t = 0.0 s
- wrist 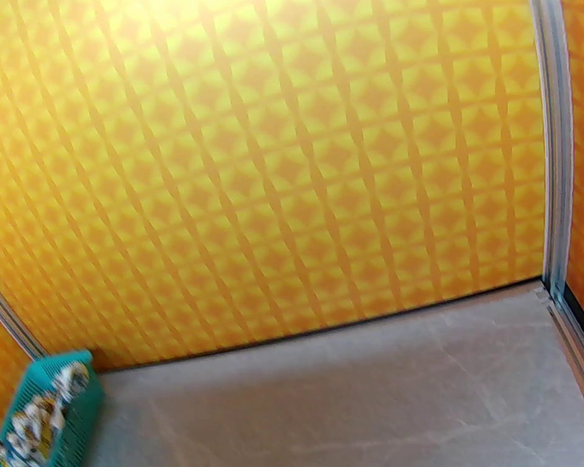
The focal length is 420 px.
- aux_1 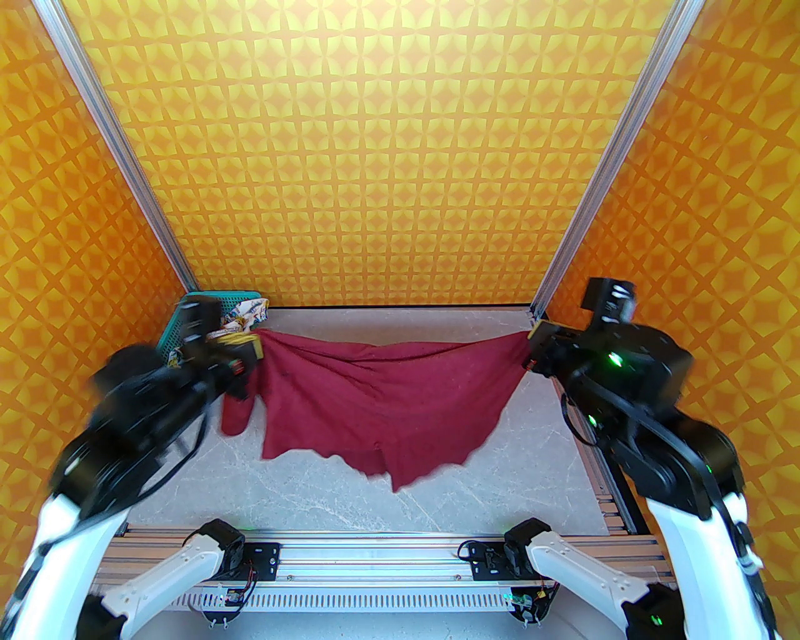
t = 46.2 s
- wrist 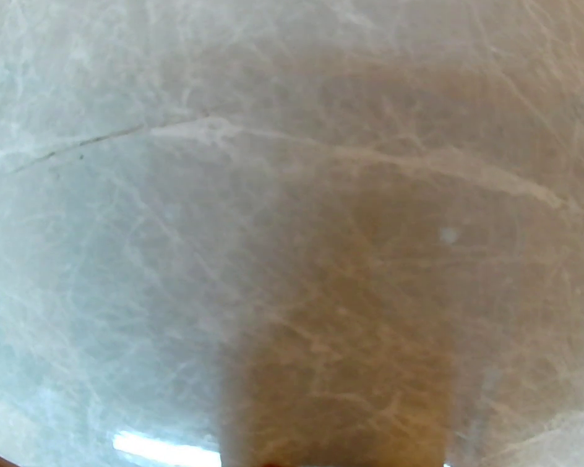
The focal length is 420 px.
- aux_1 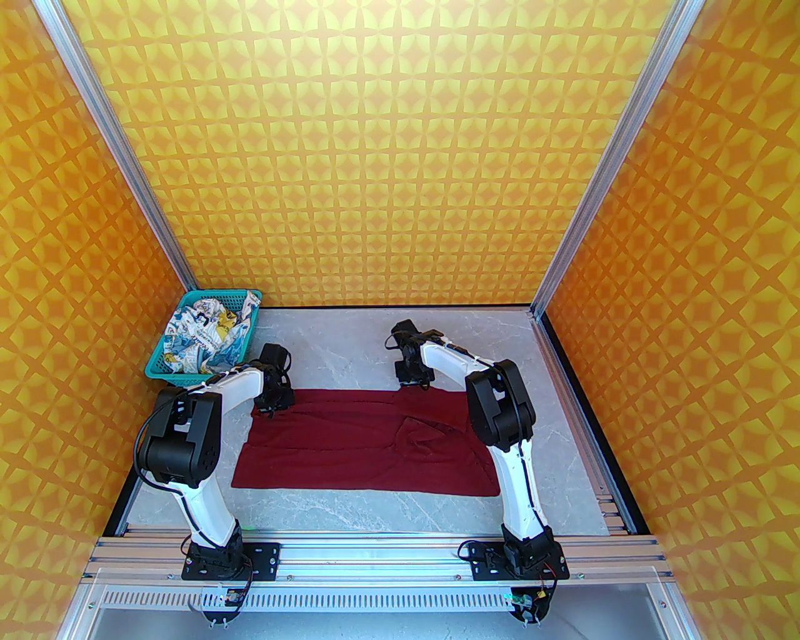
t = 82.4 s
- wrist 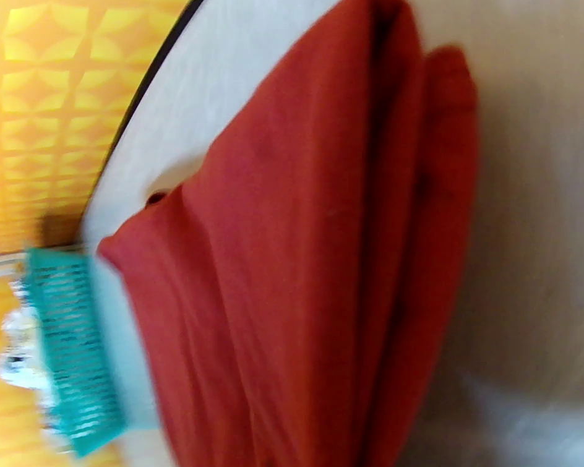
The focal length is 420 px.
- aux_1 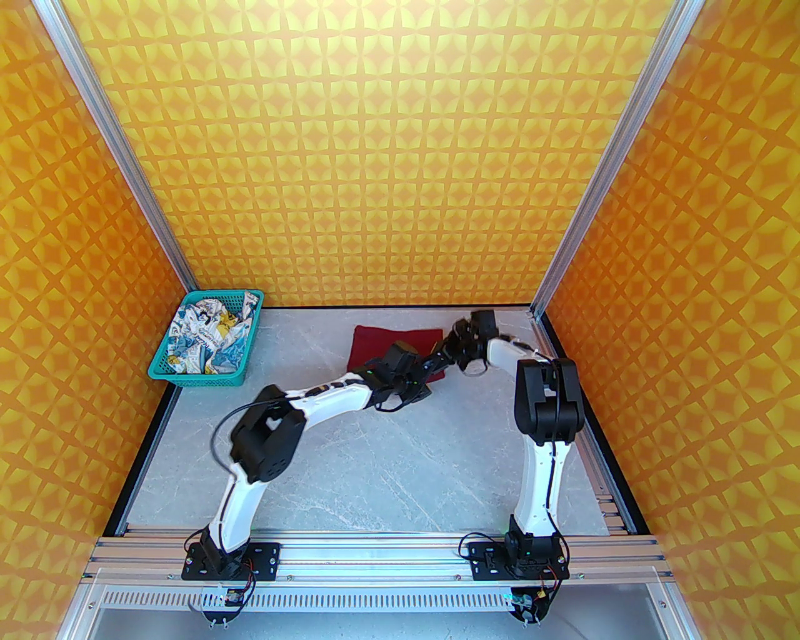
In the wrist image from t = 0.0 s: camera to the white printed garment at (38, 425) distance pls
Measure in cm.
59.9
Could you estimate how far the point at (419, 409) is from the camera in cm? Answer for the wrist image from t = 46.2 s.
8.6
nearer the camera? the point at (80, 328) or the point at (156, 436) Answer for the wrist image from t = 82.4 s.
point at (156, 436)
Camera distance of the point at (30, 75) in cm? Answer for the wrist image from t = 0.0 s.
52.7
